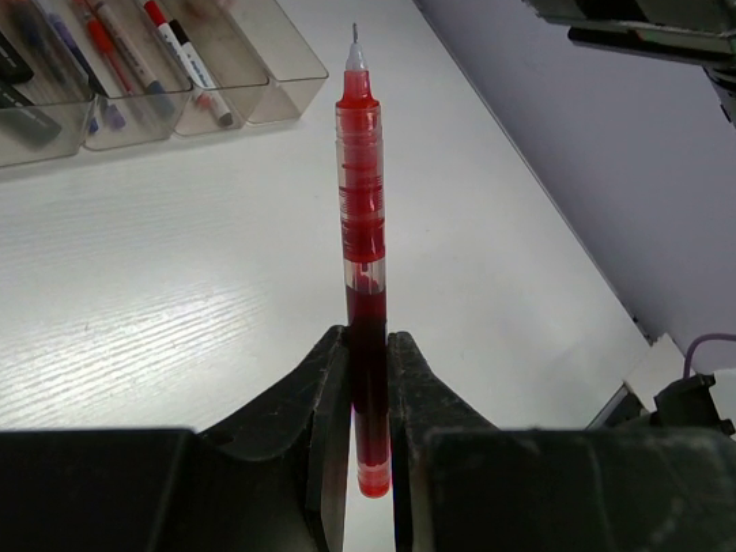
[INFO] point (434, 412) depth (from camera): 86 mm
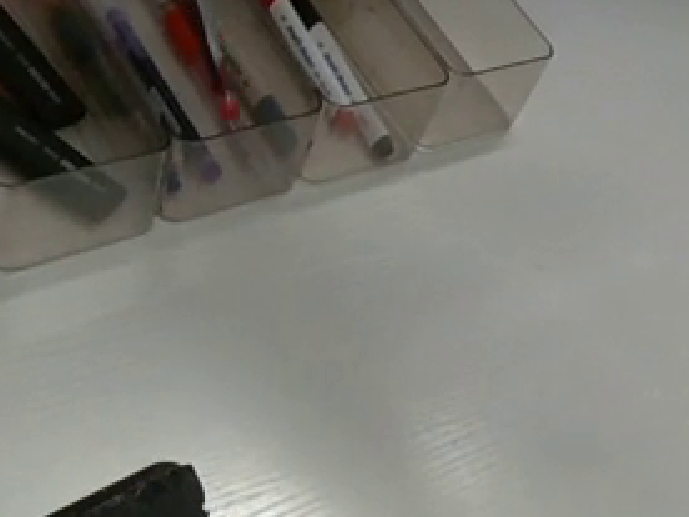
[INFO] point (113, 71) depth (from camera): 477 mm
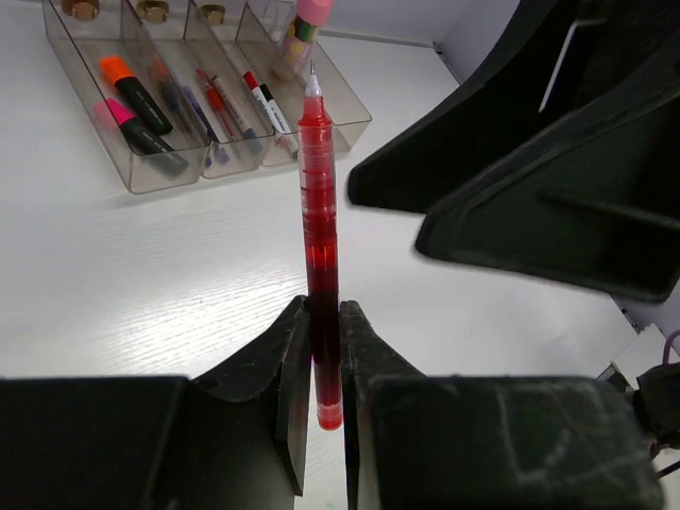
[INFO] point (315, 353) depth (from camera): 135 mm
